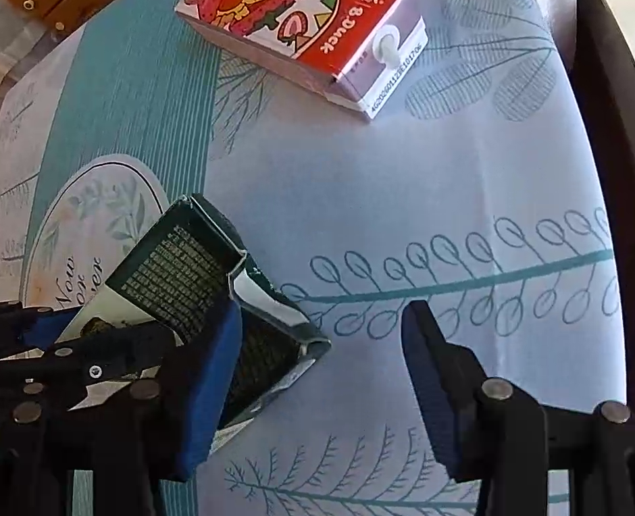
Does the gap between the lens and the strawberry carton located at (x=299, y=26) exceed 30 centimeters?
No.
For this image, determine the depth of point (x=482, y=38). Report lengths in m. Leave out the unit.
0.155
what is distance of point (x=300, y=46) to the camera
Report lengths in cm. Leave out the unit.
15.0
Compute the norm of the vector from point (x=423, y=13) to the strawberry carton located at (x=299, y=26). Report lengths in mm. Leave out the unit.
66
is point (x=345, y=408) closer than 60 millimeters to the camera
No.
